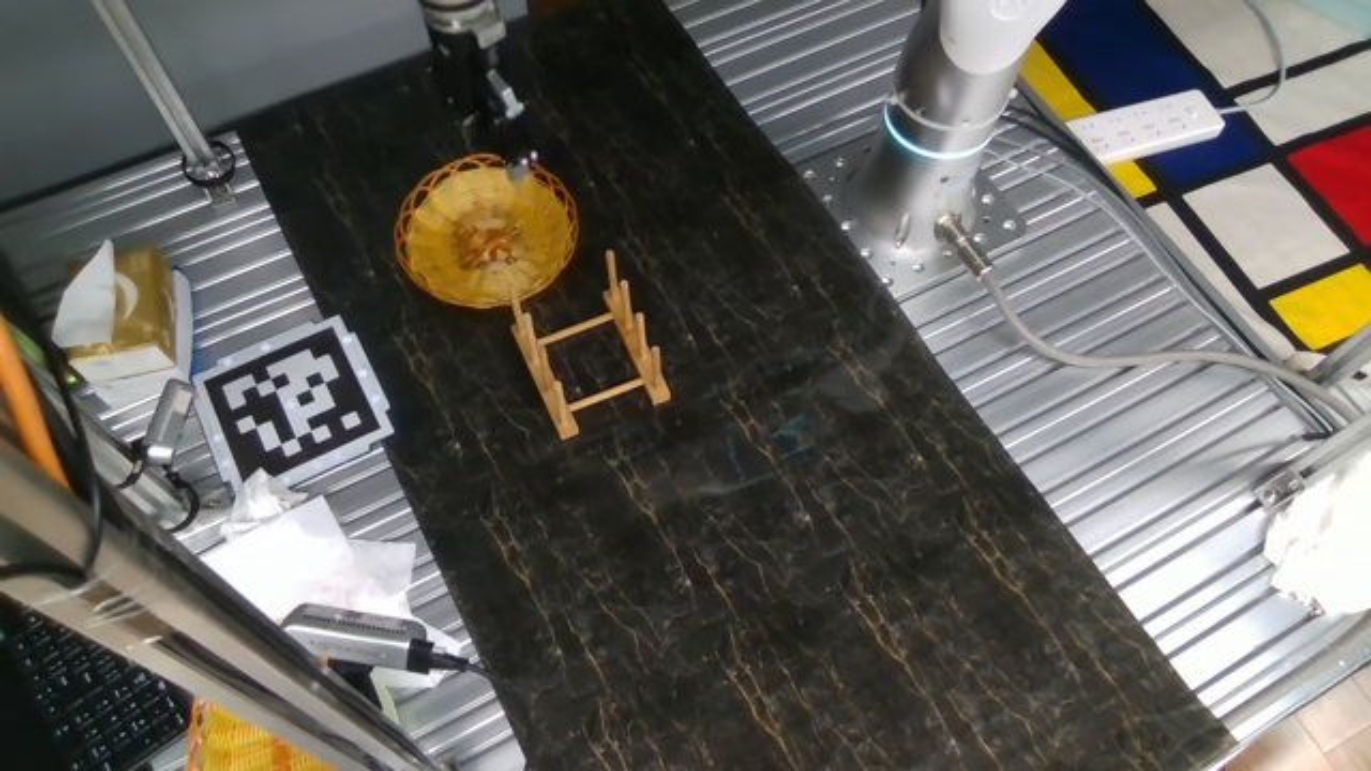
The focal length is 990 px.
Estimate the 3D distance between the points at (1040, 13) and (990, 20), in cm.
4.5
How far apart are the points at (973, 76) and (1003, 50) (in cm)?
3.9
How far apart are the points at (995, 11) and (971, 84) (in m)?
0.10
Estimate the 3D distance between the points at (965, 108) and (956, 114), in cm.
1.2
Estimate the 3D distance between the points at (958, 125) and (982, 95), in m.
0.04
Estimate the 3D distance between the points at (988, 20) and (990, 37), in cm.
2.3
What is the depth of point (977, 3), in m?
0.89
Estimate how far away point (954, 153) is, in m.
1.07
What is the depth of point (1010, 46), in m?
0.94
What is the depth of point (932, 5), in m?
0.95
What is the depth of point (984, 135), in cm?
106.4
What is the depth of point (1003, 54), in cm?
94.9
